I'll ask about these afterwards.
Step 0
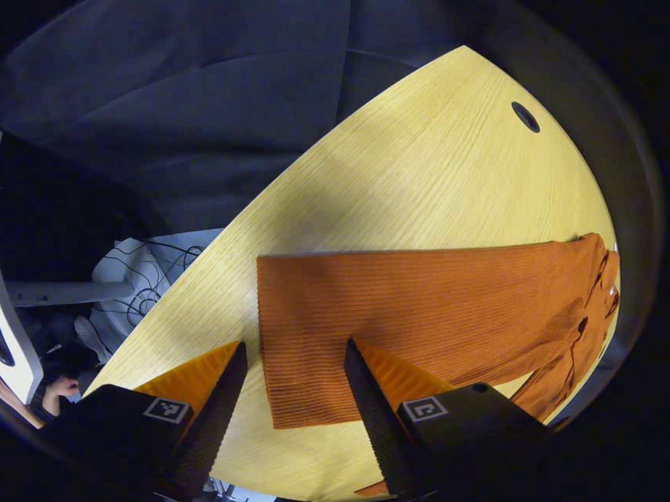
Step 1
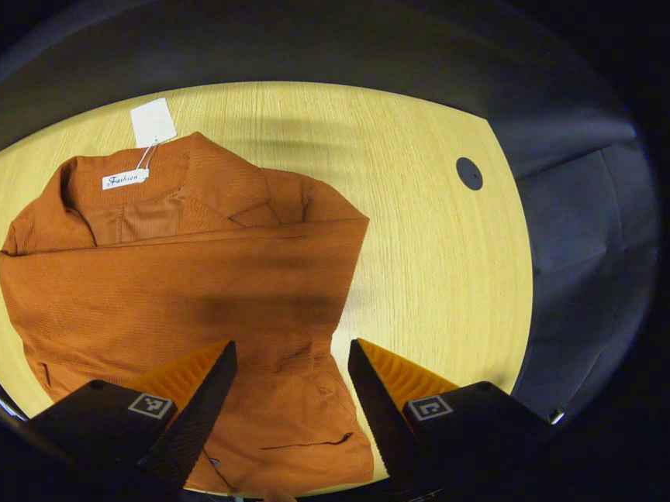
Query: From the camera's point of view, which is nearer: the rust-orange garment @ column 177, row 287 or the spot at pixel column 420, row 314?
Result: Should be the rust-orange garment @ column 177, row 287.
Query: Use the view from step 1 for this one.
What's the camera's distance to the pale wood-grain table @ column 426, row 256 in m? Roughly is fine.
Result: It's about 0.26 metres away.
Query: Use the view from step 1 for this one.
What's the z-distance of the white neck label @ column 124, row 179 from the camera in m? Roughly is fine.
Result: Estimated at 0.17 metres.
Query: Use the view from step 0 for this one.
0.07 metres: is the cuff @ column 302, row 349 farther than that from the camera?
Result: Yes
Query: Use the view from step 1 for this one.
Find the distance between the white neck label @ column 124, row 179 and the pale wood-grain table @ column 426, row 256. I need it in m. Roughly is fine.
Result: I'd say 0.34 metres.
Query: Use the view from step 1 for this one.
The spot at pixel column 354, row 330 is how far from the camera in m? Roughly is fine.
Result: About 0.23 metres.
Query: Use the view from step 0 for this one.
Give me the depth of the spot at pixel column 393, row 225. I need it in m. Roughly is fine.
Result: Maybe 0.16 metres.
